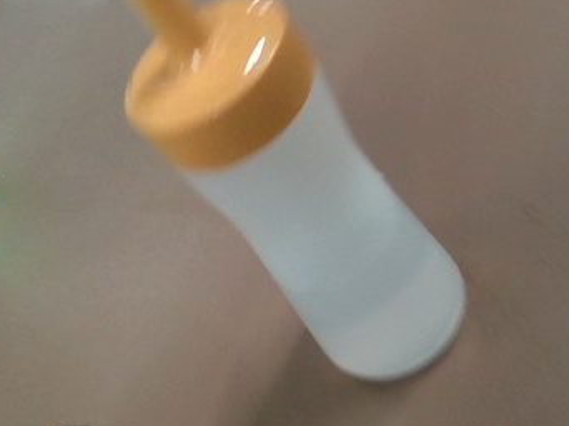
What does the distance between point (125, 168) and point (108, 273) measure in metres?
0.088

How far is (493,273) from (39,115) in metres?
0.433

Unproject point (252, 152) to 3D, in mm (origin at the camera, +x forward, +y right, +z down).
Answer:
(157, -8, -15)

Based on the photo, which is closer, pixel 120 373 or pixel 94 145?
pixel 120 373

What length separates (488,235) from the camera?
0.953 ft

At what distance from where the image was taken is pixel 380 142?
1.171 ft

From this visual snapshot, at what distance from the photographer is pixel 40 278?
1.419 feet

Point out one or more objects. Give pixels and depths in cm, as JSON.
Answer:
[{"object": "sauce bottle", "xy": [343, 227], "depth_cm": 18.4}]

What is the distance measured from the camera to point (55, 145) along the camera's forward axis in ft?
1.717

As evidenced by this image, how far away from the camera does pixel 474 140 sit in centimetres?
32.6

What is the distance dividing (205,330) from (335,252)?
16.8cm

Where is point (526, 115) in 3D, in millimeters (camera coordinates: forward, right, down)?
(319, 123, -49)

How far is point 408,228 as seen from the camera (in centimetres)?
21.7

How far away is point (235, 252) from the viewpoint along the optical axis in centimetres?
36.2

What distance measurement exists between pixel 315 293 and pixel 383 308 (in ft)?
0.086

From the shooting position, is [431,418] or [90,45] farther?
[90,45]

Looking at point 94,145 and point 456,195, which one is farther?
point 94,145

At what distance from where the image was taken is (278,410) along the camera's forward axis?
0.957 feet
